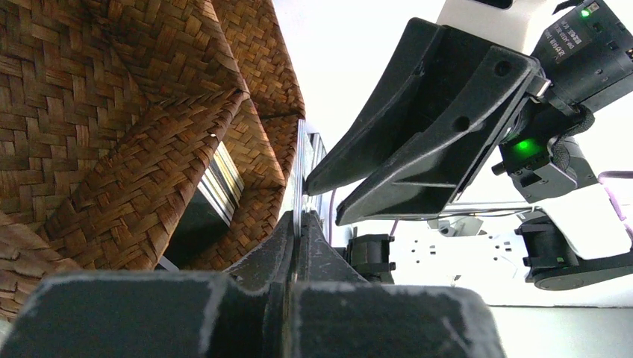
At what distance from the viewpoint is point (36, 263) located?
0.09 meters

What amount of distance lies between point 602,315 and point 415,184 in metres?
3.22

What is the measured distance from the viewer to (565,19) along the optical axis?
20.8 cm

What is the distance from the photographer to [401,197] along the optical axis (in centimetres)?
19.1

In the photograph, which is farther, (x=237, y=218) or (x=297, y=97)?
(x=297, y=97)

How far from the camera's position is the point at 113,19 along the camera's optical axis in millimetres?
194

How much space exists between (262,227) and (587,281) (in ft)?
1.45

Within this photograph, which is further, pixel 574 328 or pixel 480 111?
pixel 574 328

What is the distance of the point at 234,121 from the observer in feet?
0.78

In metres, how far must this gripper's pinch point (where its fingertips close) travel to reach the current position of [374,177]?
0.04

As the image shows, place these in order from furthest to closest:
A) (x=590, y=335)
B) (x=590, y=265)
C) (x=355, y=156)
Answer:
(x=590, y=335) → (x=590, y=265) → (x=355, y=156)

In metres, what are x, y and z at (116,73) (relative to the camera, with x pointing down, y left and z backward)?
(-0.070, 0.130, -0.208)

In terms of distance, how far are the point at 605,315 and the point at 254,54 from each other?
128.18 inches

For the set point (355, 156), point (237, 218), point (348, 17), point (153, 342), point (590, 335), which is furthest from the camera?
point (590, 335)

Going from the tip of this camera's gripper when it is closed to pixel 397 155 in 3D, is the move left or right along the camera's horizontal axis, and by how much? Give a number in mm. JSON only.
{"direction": "right", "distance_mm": 49}

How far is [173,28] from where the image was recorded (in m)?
0.19

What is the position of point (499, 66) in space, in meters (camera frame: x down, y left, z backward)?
(-0.059, -0.094, -0.163)

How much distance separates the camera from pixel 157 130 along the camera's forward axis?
0.20m

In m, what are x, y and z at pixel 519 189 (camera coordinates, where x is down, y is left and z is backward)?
(0.007, -0.179, -0.280)

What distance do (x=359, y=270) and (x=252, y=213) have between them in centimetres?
30.5

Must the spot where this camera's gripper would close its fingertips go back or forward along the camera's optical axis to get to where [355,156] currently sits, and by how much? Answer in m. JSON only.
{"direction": "forward", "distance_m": 0.039}

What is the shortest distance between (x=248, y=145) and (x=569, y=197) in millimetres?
314

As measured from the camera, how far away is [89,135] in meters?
0.19

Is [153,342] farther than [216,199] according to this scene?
No

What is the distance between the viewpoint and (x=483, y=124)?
17.4cm

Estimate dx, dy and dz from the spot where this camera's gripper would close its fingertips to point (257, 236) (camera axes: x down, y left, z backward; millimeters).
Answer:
(24, 38, -96)

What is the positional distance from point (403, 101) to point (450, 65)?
0.03 meters
